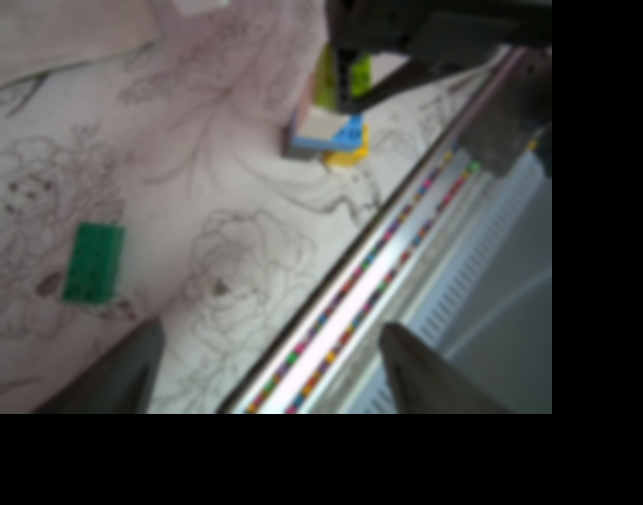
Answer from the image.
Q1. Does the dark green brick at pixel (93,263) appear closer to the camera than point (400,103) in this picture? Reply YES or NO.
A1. YES

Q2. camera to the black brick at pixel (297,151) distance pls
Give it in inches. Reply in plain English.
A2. Close to 9.2 in.

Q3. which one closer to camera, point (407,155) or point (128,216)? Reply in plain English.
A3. Point (128,216) is nearer the lens.

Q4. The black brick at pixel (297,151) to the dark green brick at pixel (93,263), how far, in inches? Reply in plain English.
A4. About 8.1 in.

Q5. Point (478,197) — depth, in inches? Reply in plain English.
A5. Depth: 11.3 in.

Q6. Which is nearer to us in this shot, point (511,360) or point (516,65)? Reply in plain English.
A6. Point (511,360), I think.

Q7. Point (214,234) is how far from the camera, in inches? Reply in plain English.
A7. Looks like 9.3 in.

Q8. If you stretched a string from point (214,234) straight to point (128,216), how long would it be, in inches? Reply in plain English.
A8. Around 3.3 in, point to point.

